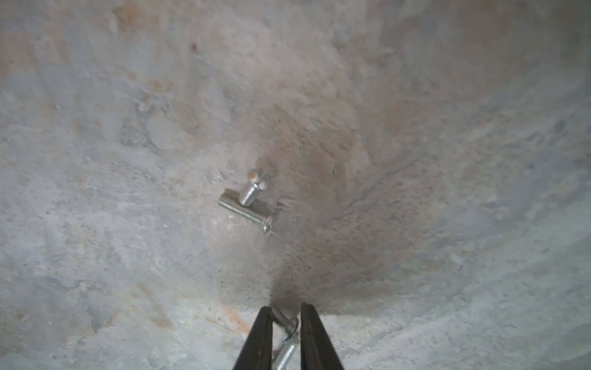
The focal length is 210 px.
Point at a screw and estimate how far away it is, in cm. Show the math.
Pixel: (226, 201)
Opposite edges: (218, 199), (270, 225)
Size in the image = sqrt((270 - 218)^2 + (225 - 199)^2) = 58 px
True size: about 2.2 cm
Distance = focal length * true size / size in the image = 210 * 2.2 / 58 = 8.0 cm
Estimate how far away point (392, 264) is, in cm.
8.9
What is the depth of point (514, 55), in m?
0.06
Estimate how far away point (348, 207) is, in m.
0.08
